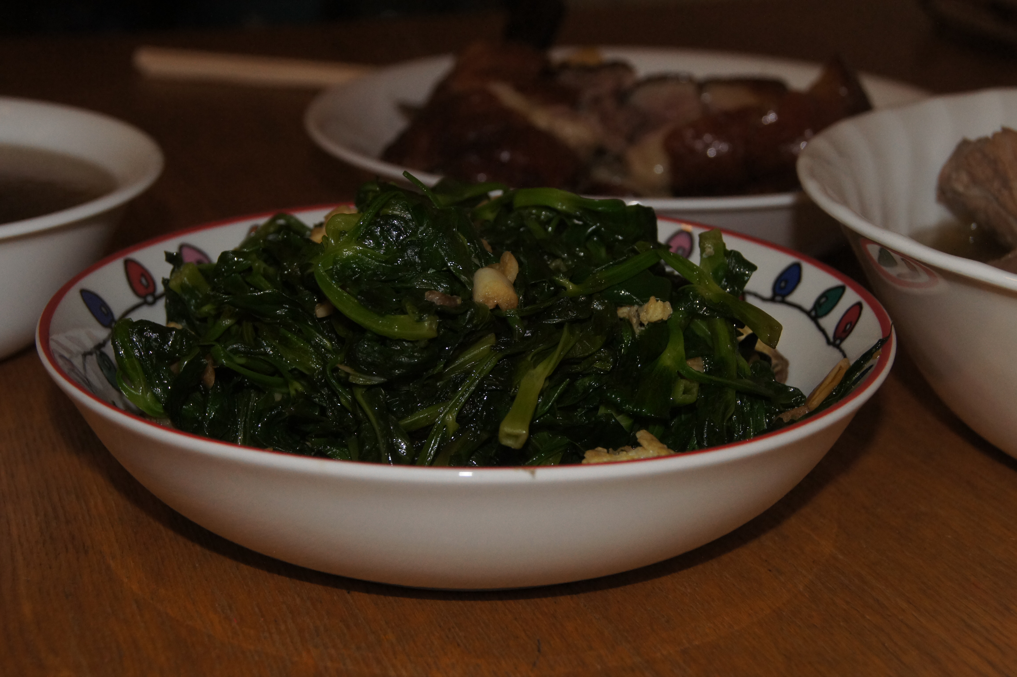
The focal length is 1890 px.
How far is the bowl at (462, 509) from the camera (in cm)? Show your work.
Edge pixels: (37, 337), (888, 375)
Physical size ≈ 20.0 cm
Size in pixels = sqrt((888 - 37)^2 + (375 - 337)^2) = 852 px
Distance from the camera = focal length * physical size / size in pixels = 1890 * 20.0 / 852 = 44.4 cm
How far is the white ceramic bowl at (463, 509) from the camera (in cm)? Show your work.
Edge pixels: (37, 337), (888, 375)
Physical size ≈ 20.0 cm
Size in pixels = sqrt((888 - 37)^2 + (375 - 337)^2) = 852 px
Distance from the camera = focal length * physical size / size in pixels = 1890 * 20.0 / 852 = 44.4 cm
